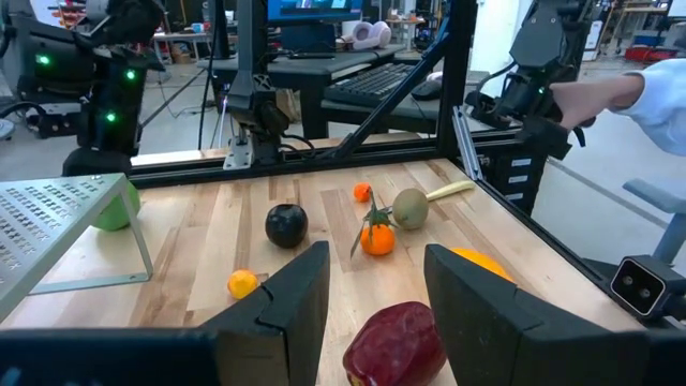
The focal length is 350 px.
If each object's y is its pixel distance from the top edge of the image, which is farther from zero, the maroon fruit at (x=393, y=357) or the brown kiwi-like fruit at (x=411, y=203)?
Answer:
the maroon fruit
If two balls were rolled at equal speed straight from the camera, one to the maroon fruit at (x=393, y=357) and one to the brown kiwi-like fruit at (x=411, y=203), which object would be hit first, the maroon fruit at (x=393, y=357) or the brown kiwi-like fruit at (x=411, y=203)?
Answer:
the maroon fruit
